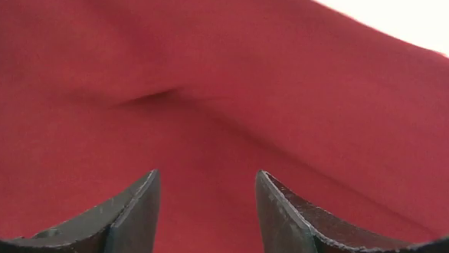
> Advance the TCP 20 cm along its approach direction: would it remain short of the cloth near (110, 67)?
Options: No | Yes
No
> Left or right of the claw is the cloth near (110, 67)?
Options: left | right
left
